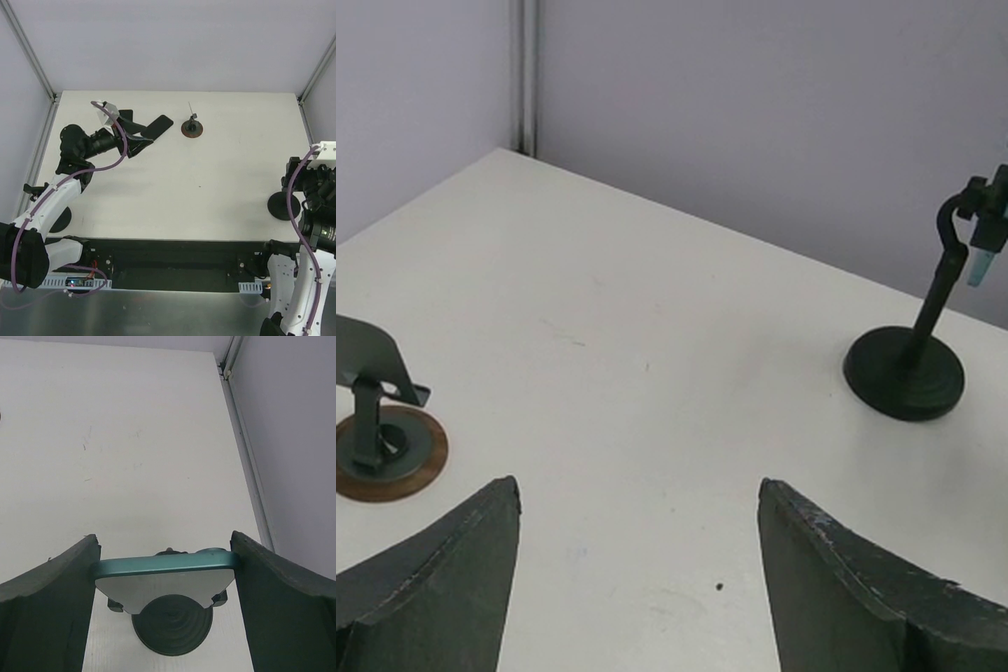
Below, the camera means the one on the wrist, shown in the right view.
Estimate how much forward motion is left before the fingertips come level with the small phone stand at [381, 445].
~0.212 m.
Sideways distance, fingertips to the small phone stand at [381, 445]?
0.193 m to the left.
